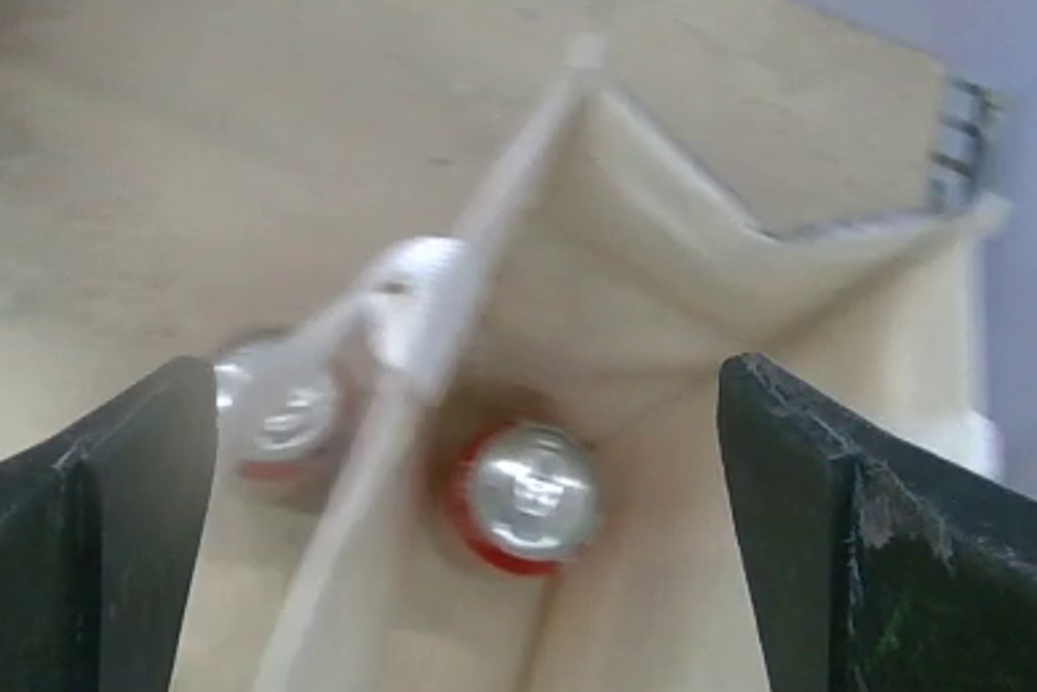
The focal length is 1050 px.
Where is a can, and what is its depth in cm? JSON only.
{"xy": [525, 498], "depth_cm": 42.8}
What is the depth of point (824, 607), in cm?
10.5
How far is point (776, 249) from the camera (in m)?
0.334
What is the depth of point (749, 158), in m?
0.626
